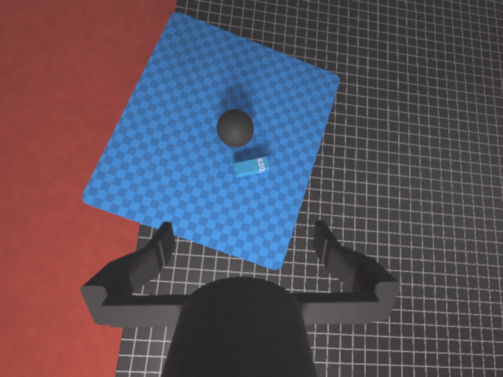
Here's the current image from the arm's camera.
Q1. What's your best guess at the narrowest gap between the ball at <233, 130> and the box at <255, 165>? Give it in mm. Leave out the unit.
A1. 22

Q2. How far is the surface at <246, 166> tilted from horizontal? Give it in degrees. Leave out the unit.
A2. 0

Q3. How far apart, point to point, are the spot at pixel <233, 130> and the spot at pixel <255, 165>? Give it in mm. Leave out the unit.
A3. 61

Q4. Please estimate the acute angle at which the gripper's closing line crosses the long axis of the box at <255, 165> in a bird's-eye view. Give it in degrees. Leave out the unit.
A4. 13

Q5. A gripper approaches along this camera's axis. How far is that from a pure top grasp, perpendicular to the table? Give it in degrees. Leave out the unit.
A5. 10

